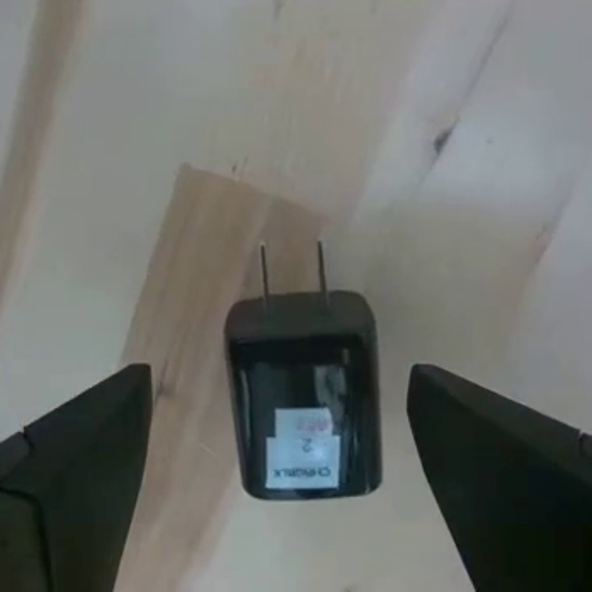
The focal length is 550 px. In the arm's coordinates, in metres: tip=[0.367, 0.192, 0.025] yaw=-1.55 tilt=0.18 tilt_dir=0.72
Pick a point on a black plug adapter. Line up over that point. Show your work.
Black plug adapter: at (303, 392)
Spot straight below the gripper: (282, 379)
Offset right in the image ≈ 0.004 m
Offset up in the image ≈ -0.003 m
Image right, in the arm's axes = (cos(yaw), sin(yaw)) = (cos(-1.55), sin(-1.55)) = (0.021, -1.000)
Image up, in the arm's axes = (-sin(yaw), cos(yaw)) = (1.000, 0.021)
Move = offset right * image right + offset up * image up = 0.004 * (0.021, -1.000) + (-0.003) * (1.000, 0.021) = (-0.003, -0.004) m
Target = tip + move = (0.367, 0.192) + (-0.003, -0.004) = (0.364, 0.188) m
Distance to move = sqrt((-0.003)^2 + (-0.004)^2) = 0.005 m
Lined up before the move (within 0.02 m)? 0.005 < 0.02, so yes
